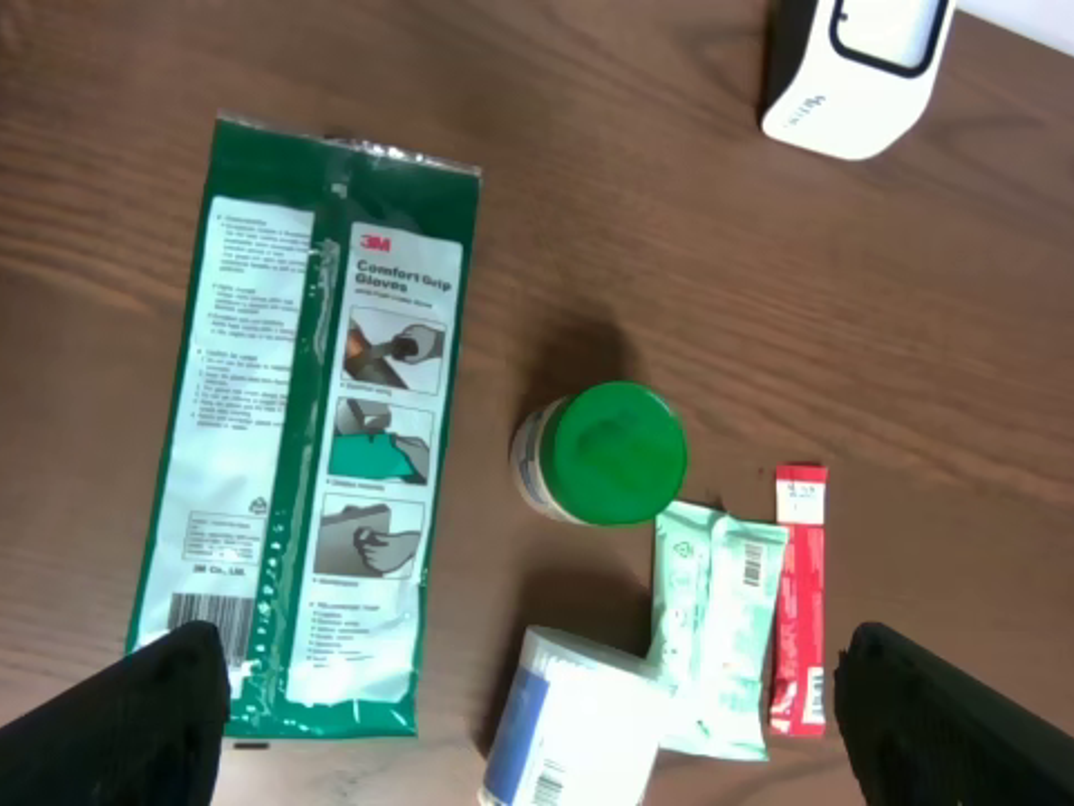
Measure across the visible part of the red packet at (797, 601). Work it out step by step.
Physical size ≈ 15.7 cm
Edge pixels: (797, 735), (799, 466)
Size in pixels = √((799 − 797)² + (735 − 466)²) = 269 px
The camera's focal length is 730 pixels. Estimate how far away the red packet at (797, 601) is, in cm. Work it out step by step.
Distance from the camera = focal length × physical size / size in pixels = 730 × 15.7 / 269 = 42.6 cm
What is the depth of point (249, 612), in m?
0.342
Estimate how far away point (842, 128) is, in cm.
45.5
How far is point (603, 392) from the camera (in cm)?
33.1
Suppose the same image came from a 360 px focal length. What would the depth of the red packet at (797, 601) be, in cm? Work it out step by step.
Distance from the camera = focal length × physical size / size in pixels = 360 × 15.7 / 269 = 21.0 cm
